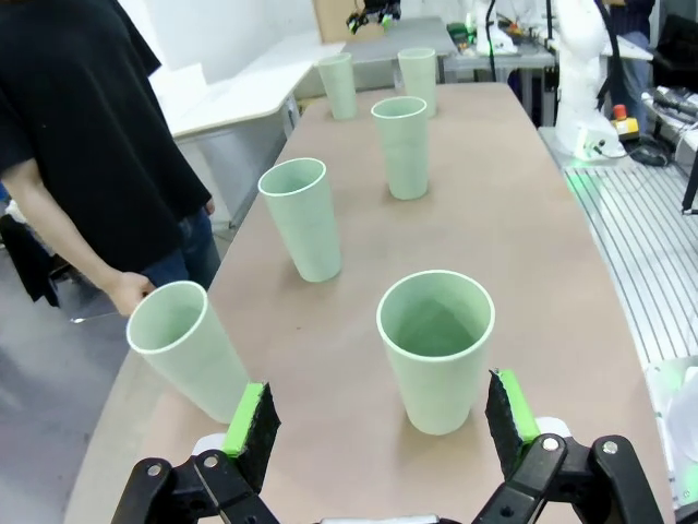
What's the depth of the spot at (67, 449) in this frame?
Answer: That's 1426 mm.
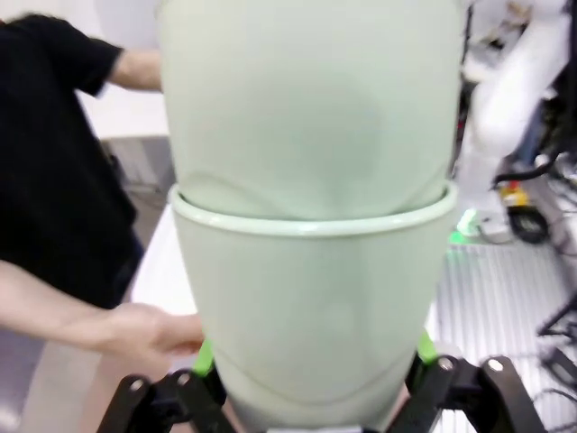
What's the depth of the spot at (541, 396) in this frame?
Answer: That's 504 mm.
